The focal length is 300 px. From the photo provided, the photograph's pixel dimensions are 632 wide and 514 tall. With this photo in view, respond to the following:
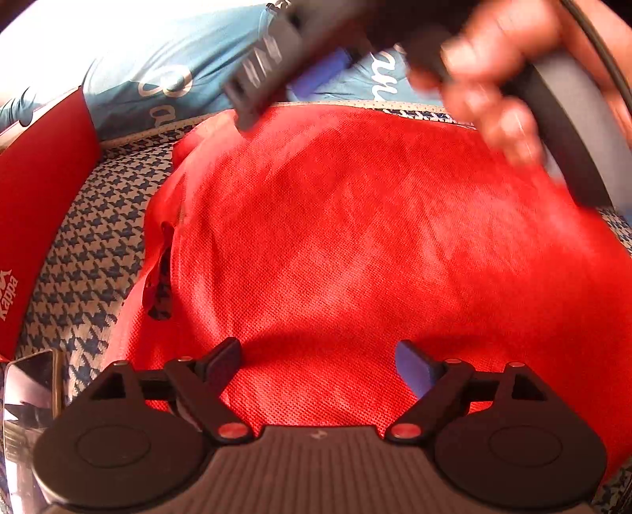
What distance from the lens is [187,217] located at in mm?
189

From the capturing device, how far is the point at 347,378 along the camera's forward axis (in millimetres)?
152

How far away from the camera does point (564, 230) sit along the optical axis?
0.230m

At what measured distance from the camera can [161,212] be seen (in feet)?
0.660

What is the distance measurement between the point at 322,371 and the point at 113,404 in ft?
0.369

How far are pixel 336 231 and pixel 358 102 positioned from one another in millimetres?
254

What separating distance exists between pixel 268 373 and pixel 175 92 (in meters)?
0.380

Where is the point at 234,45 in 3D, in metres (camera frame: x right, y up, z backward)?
(-0.111, 0.303, -0.289)

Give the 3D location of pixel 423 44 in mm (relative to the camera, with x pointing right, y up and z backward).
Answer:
(39, 88, -81)

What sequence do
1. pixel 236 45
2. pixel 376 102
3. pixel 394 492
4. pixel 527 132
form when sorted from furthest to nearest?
pixel 376 102
pixel 236 45
pixel 527 132
pixel 394 492

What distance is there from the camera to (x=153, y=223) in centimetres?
19.9

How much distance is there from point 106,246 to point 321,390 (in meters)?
0.221

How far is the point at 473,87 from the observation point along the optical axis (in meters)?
0.081

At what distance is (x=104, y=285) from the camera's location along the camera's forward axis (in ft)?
0.624

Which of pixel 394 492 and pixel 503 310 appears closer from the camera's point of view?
pixel 394 492

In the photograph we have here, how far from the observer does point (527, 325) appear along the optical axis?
173 mm

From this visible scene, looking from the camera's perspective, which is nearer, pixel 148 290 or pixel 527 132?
pixel 527 132
